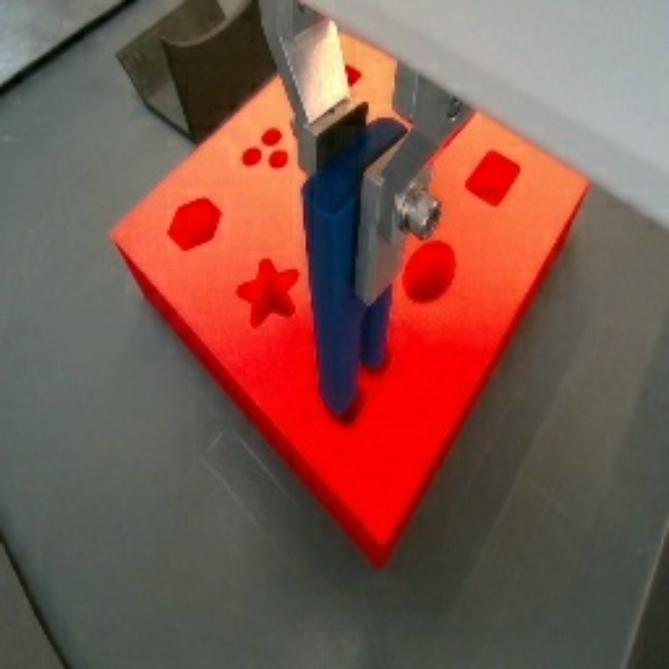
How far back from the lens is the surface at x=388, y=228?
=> 4.6 inches
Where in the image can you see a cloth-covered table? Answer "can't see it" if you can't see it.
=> can't see it
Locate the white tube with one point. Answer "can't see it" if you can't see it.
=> can't see it
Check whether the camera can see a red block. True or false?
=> true
